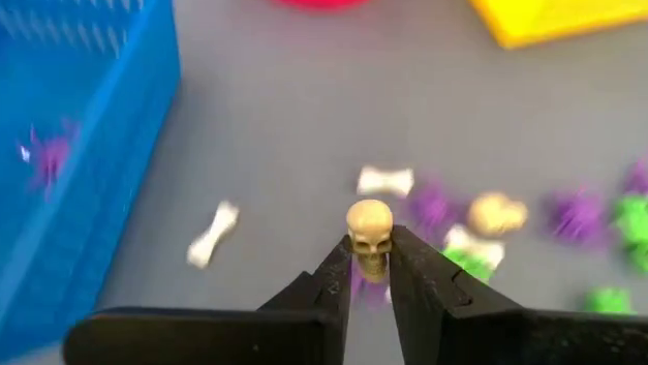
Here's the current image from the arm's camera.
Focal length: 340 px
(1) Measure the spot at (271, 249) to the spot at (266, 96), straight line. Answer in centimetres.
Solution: 7.9 centimeters
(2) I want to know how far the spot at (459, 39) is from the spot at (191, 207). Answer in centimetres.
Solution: 18.0 centimeters
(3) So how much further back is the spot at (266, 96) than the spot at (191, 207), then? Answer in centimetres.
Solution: 2.7 centimeters
